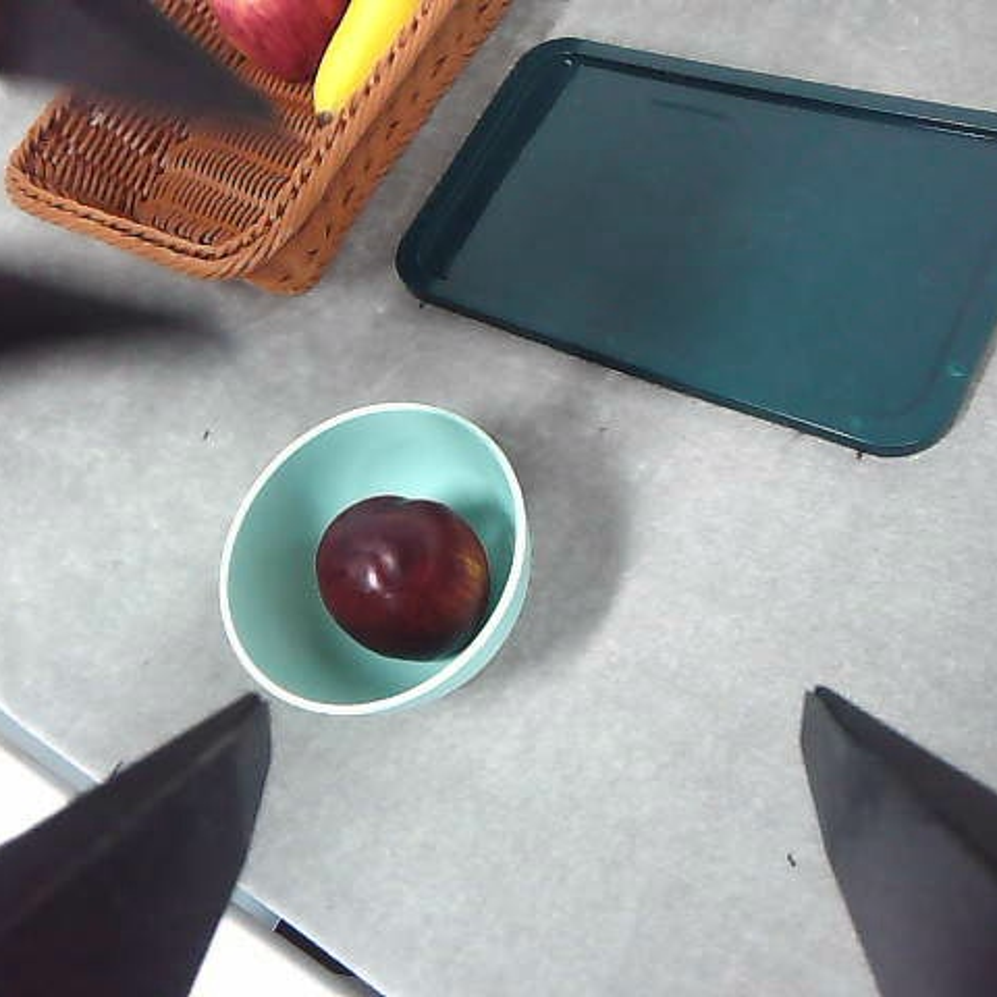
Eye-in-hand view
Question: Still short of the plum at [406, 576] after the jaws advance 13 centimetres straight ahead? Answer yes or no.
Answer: Yes.

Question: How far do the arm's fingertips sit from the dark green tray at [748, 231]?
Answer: Distance is 34 centimetres.

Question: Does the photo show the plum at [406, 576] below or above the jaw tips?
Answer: The plum at [406, 576] appears above the jaw tips in the photo.

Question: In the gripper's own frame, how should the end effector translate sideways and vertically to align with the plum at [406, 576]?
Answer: It's 5 centimetres to the left and 7 centimetres down in the gripper's frame.

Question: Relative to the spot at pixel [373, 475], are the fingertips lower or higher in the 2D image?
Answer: In the 2D image, the fingertips appear lower than the spot at pixel [373, 475].

